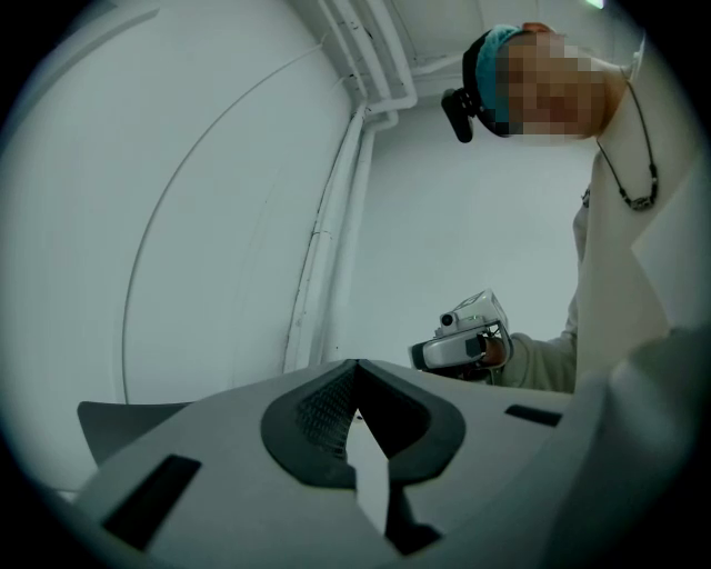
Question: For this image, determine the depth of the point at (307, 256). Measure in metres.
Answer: 0.693 m.

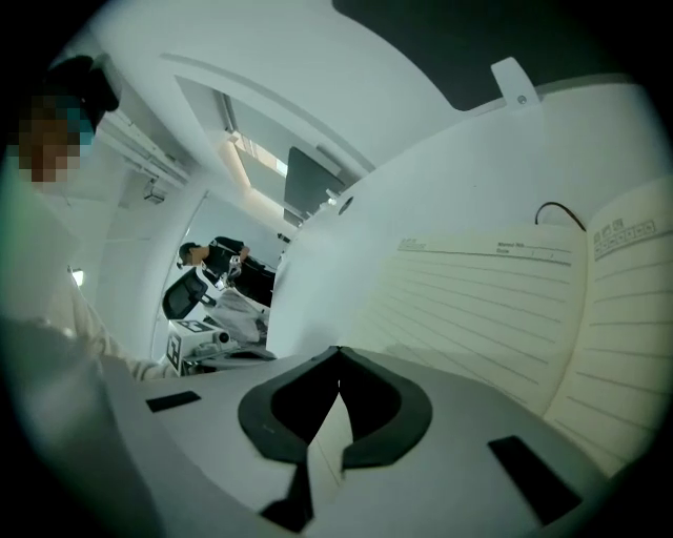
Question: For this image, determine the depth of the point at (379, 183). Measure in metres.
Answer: 0.323 m.

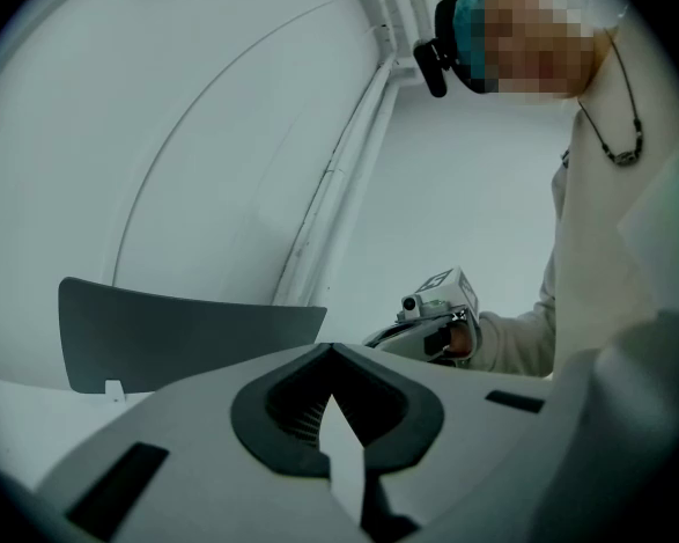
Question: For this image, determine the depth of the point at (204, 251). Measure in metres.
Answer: 0.385 m.

